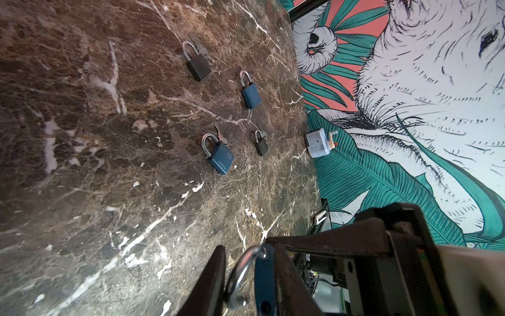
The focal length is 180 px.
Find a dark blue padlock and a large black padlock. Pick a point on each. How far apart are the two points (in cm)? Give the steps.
Dark blue padlock: at (221, 157), depth ≈ 27.1 cm
Large black padlock: at (198, 65), depth ≈ 26.2 cm
Offset in the image plane ≈ 13.1 cm
Depth offset = 27.1 - 26.2 = 0.9 cm
Straight-line distance = √(offset in the image plane² + depth offset²) = √(13.1² + 0.9²) = 13.1 cm
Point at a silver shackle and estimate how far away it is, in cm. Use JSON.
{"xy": [207, 135], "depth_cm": 26.1}
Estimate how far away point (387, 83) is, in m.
0.594
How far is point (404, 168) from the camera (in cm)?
59.9
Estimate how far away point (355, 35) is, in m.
0.626
